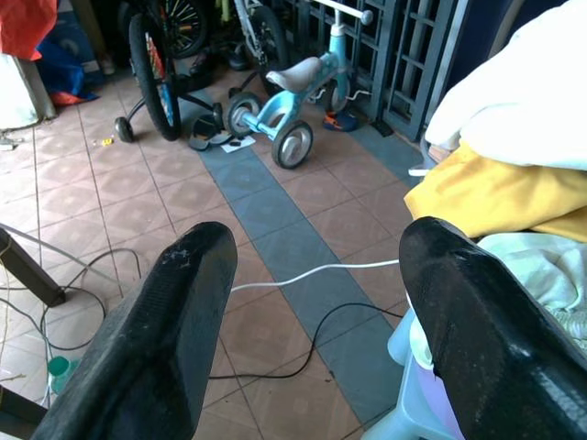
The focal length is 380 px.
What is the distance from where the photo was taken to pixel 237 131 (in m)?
1.338

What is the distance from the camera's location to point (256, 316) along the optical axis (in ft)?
3.035

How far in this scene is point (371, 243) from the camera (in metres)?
1.054

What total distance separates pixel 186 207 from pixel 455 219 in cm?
98.0

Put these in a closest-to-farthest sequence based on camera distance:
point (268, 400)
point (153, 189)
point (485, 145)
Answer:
point (485, 145)
point (268, 400)
point (153, 189)

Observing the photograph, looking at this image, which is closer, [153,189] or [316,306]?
[316,306]

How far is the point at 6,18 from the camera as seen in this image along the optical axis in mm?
1352

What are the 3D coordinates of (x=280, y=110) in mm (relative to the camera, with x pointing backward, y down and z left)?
(-1276, -371, 56)

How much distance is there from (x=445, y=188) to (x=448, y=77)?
1.151m

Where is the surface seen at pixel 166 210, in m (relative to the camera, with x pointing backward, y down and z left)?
(-1.147, -0.024, 0.403)

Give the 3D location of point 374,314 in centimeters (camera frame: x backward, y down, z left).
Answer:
(-92.0, 24.1, -19.4)

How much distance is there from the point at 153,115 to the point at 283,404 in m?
0.917

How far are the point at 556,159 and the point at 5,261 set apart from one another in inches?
40.79

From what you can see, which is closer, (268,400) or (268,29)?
(268,400)

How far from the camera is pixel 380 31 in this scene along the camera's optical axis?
4.269 ft

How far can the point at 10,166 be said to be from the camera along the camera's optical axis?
1305 mm

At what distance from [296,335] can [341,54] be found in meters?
0.975

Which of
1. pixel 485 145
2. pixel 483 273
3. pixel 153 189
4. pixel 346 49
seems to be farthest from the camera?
pixel 346 49

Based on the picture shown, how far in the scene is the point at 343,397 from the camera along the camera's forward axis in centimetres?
80.5

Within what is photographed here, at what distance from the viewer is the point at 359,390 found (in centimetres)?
81.4

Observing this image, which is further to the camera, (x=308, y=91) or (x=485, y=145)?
(x=308, y=91)

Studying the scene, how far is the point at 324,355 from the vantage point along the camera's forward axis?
2.833ft

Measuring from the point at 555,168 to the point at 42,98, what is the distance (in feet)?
5.790
